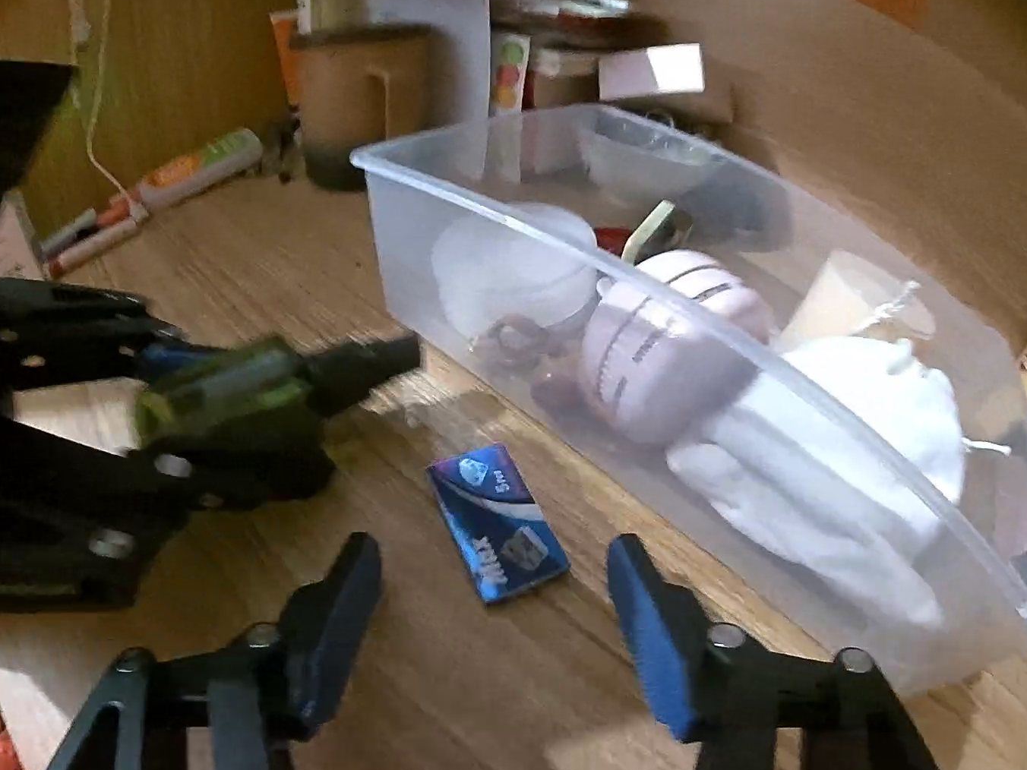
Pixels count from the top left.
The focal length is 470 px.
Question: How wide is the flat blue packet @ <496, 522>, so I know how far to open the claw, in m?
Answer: That'd be about 0.027 meters.

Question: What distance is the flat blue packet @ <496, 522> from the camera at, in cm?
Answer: 13.4 centimeters from the camera.

